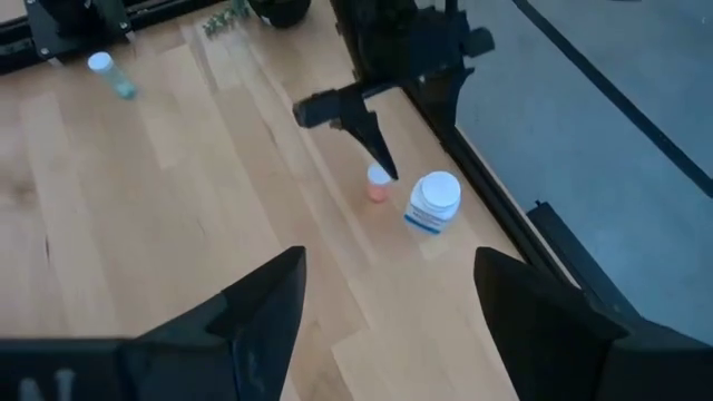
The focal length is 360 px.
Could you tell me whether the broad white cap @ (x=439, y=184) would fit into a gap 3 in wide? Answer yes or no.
Yes.
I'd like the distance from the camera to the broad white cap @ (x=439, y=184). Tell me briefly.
Depth: 14.3 in.
